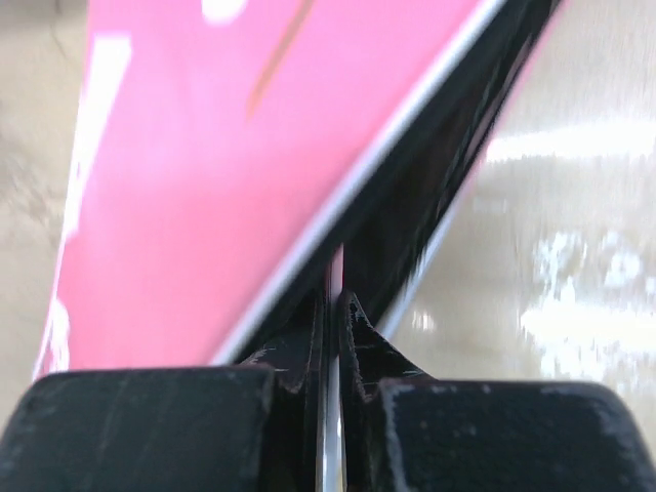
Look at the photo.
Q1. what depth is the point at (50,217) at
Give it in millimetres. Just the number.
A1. 291

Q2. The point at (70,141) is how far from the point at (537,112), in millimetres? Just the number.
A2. 294

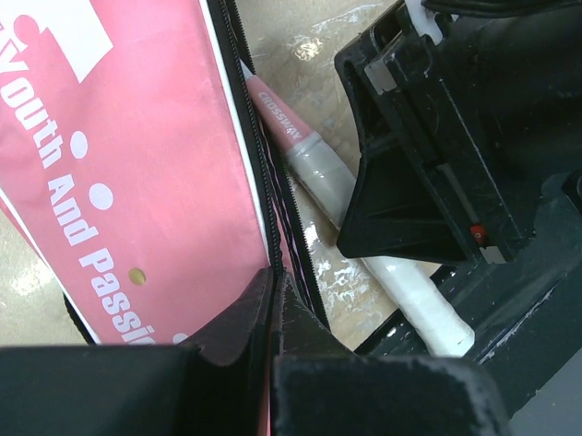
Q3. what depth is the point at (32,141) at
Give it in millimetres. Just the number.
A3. 151

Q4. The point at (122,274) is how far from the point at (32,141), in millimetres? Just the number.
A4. 67

